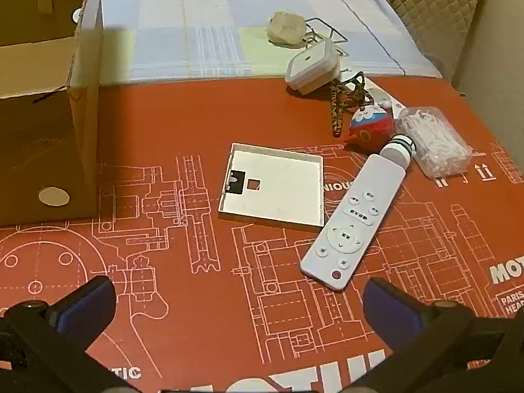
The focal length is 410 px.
Prompt: If I drew a straight line from the red toy at [372, 127] to the white square case at [314, 64], how long would it be? Write numbers in words.
Response: Four inches.

Prompt: 4 inches wide hole, the red toy pass or not
True or false?
Response: True.

Prompt: quick check: the white remote or the checked cloth closer to cam?
Response: The white remote.

Prompt: what is distance of the red toy to the camera
Write numbers in words.
Response: Fifteen inches.

Prompt: For my depth test, please say which of the white square case and the flat white square plate is the farther object.
Response: The white square case.

Prompt: what is distance of the small white bottle to the camera
Write numbers in words.
Response: Fifteen inches.

